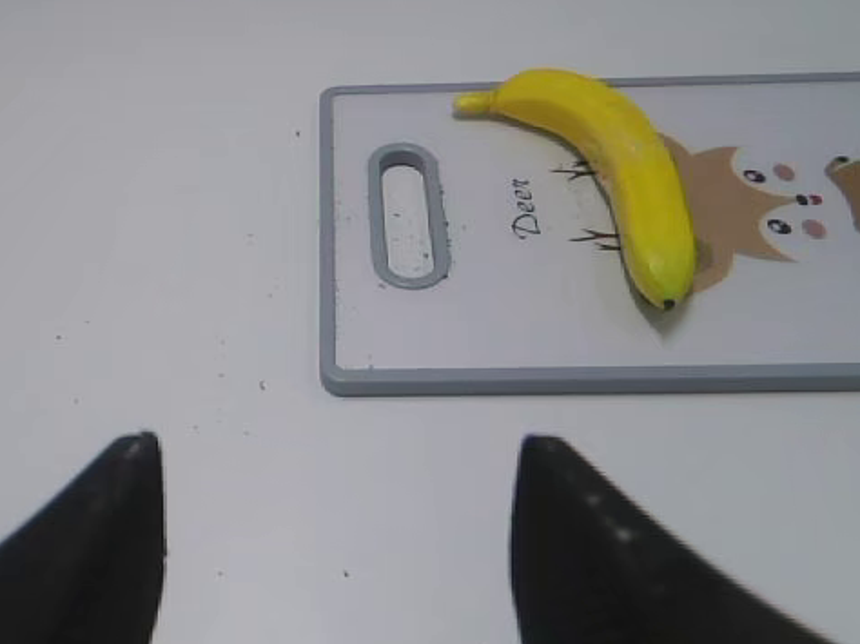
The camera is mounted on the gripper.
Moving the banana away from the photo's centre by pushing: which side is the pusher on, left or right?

Left

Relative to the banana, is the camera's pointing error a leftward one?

Yes

